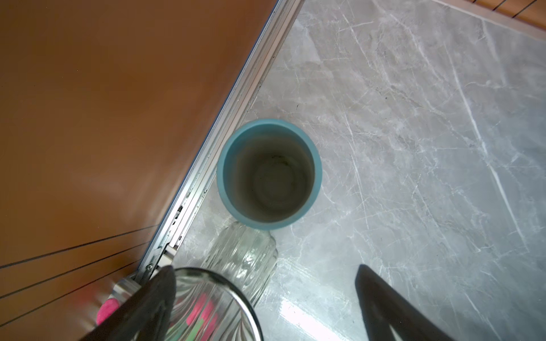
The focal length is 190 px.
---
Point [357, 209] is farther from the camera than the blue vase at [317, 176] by 19.8 cm.
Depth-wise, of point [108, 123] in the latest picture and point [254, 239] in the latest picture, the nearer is point [108, 123] in the latest picture.
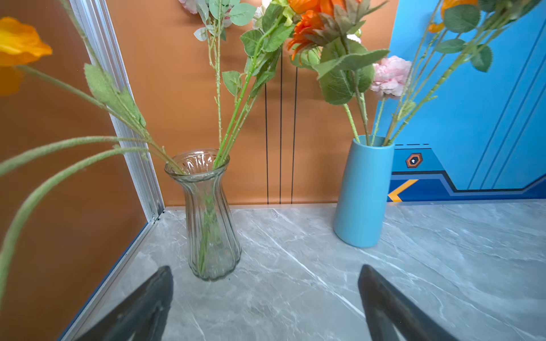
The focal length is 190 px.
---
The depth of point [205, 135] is 50.3 cm.
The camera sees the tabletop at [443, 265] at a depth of 37.6 cm.
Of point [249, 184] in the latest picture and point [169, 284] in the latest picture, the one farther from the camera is point [249, 184] in the latest picture.
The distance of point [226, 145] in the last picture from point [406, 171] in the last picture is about 52.5 cm.
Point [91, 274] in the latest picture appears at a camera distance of 38.5 cm.
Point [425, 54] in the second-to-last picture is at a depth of 34.3 cm.
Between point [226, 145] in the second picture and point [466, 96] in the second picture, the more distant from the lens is point [466, 96] in the second picture.
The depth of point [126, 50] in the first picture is 18.5 cm.
